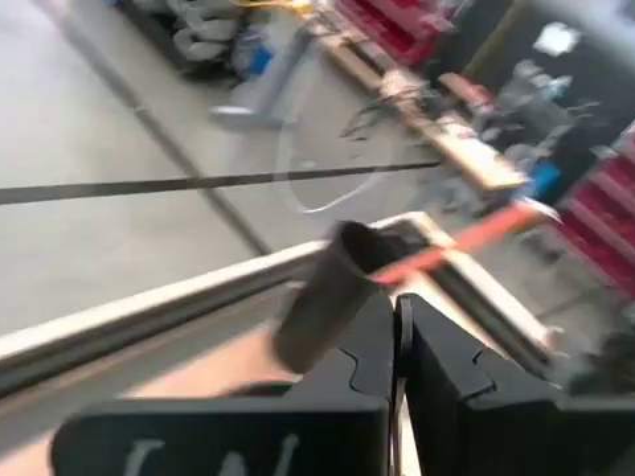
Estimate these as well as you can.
- viewer distance to the point at (x=48, y=369): 0.28 meters.
- the point at (x=356, y=73) compared to the dark cup at (x=326, y=294), nearer: The dark cup at (x=326, y=294).
- depth to the point at (x=197, y=249): 1.68 meters.
- the orange stick at (x=462, y=241) to the point at (x=330, y=210) straight line: 2.22 meters.
- depth at the orange stick at (x=462, y=241): 0.24 meters.
- lens-to-point at (x=494, y=82) distance: 4.12 meters.
